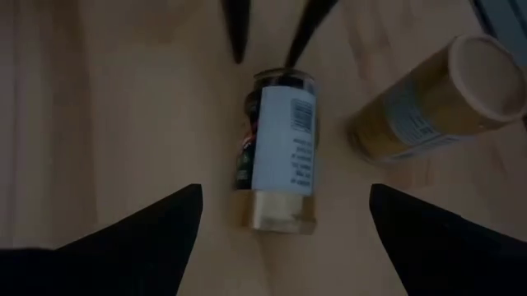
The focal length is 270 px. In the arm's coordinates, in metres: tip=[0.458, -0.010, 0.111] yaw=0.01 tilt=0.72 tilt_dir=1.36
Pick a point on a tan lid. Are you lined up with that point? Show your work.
Tan lid: pixel (487, 75)
Spot straight below the gripper: (264, 214)
Error right in the picture ~ 0.123 m
Error up in the picture ~ 0.076 m
Picture right, in the arm's axes = (cos(yaw), sin(yaw)) = (cos(0.01), sin(0.01)) = (1.000, 0.010)
Picture up, in the arm's axes = (-sin(yaw), cos(yaw)) = (-0.010, 1.000)
Move = error right * picture right + error up * picture up = 0.123 * (1.000, 0.010) + 0.076 * (-0.010, 1.000) = (0.122, 0.077) m
Goal = tip + move = (0.458, -0.010) + (0.122, 0.077) = (0.580, 0.067) m
Length of the move = sqrt(0.122**2 + 0.077**2) = 0.144 m
Lined up (within 0.02 m)? 0.144 >= 0.02, so no
